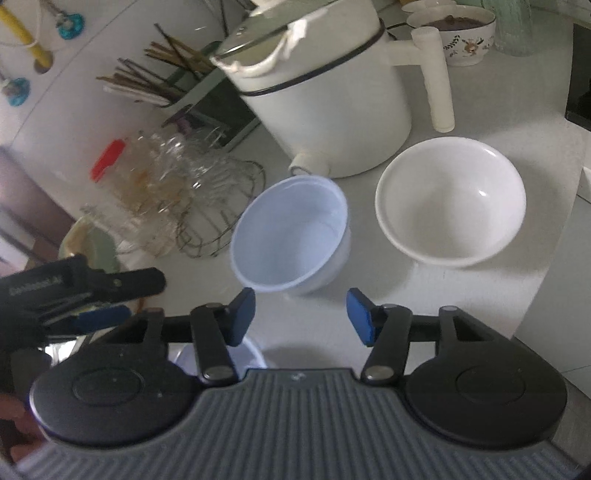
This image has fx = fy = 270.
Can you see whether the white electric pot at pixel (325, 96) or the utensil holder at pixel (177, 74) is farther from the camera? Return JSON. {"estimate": "utensil holder"}
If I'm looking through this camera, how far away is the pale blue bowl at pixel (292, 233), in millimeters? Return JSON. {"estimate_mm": 292}
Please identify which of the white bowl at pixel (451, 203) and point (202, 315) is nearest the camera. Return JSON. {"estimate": "point (202, 315)"}
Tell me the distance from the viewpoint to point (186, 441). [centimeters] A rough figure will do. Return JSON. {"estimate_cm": 3}
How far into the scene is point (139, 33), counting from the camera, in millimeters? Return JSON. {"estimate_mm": 346}
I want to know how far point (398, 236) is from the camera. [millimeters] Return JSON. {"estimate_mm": 190}
